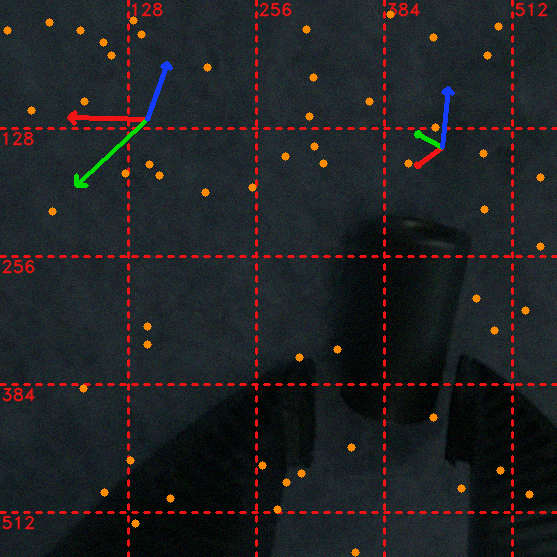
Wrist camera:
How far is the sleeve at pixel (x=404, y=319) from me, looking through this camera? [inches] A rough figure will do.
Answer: 4
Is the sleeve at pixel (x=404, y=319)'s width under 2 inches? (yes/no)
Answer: Yes
